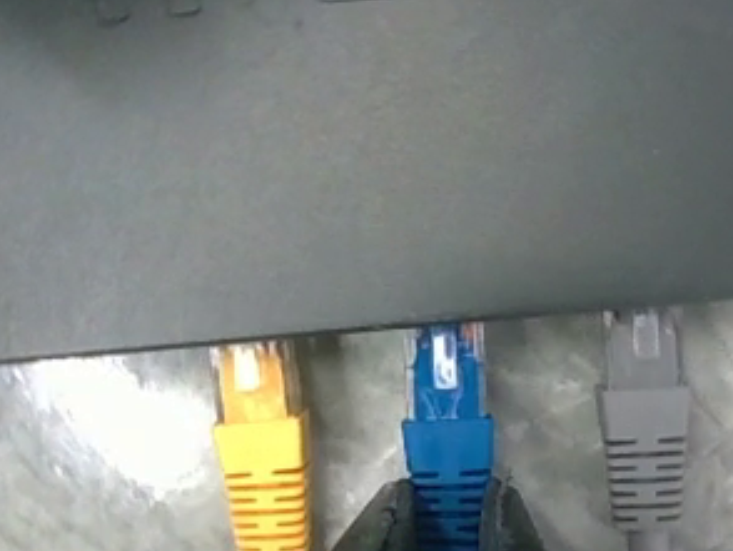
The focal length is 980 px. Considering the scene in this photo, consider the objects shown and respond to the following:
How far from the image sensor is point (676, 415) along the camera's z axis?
5.53 inches

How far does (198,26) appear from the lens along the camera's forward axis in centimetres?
13.8

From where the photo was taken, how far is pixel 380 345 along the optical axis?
160 mm

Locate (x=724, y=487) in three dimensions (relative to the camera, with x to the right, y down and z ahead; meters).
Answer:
(0.059, 0.035, 0.154)

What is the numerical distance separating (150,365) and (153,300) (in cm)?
2.9

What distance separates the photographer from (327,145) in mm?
136

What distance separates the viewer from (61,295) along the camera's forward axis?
0.455 feet

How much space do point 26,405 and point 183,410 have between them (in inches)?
1.01

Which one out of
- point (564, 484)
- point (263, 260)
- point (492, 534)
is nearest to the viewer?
point (492, 534)

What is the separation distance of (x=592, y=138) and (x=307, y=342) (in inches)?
2.26

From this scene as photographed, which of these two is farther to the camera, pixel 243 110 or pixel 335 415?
pixel 335 415

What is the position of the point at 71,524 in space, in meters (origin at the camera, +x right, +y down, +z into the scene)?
(-0.049, 0.041, 0.165)

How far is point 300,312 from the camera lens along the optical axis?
0.136 m

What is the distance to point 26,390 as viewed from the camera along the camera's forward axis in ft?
0.545

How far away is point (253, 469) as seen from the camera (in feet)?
0.484

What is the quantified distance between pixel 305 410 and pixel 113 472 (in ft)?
0.114

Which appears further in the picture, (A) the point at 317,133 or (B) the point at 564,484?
(B) the point at 564,484

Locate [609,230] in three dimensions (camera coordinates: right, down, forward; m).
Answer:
(0.033, -0.006, 0.132)

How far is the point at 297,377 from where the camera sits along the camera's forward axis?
0.154 metres

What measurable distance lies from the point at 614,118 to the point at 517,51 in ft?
0.052

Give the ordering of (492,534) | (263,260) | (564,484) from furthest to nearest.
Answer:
(564,484) > (263,260) > (492,534)

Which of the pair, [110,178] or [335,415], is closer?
[110,178]

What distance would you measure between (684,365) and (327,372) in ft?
0.191
